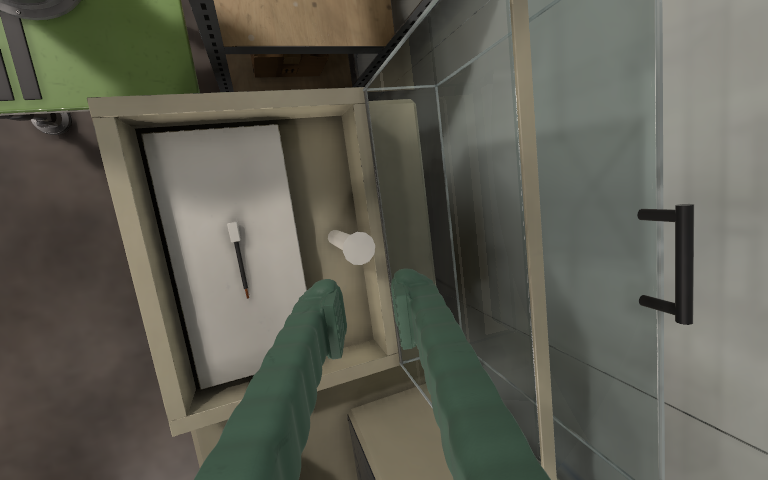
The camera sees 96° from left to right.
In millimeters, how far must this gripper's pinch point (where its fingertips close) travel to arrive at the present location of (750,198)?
376

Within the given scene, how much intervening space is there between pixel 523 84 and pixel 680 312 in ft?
0.650

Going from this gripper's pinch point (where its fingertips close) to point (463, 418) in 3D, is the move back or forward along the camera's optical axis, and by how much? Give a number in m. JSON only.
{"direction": "back", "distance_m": 0.136}

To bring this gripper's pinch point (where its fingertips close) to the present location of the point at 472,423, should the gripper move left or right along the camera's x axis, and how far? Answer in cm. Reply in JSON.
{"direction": "right", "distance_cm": 3.3}

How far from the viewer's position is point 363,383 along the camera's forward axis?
27.38 inches

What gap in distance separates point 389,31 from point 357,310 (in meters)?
0.695

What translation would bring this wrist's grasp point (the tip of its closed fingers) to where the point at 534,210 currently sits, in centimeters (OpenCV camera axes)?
(11.3, -6.4, 0.8)

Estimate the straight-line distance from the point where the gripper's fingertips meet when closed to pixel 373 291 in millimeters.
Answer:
405

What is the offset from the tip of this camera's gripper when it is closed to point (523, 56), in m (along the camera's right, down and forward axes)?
(0.099, -0.161, -0.008)

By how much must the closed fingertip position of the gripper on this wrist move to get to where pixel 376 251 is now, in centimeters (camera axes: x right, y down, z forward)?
(-0.3, -2.4, 36.1)

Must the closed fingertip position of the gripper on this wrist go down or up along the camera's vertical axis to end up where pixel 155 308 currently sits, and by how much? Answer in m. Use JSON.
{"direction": "down", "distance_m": 0.052}

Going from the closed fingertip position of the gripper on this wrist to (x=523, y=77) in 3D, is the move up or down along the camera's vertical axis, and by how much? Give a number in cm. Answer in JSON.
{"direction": "up", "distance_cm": 14.8}

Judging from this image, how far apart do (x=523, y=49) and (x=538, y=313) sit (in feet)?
0.581

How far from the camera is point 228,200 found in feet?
1.776

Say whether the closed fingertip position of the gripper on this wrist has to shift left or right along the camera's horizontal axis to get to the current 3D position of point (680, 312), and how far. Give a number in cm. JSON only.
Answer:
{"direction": "right", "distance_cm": 22.4}

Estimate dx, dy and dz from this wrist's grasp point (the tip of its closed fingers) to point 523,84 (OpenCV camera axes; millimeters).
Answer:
(100, -144, -5)

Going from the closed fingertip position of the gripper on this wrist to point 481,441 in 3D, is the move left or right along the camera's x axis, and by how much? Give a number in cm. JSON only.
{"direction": "right", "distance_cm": 3.4}

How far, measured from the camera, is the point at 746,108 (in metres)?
0.318

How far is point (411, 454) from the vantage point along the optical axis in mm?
551

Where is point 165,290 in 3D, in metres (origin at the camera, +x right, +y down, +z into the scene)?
(-0.329, 0.076, 0.525)
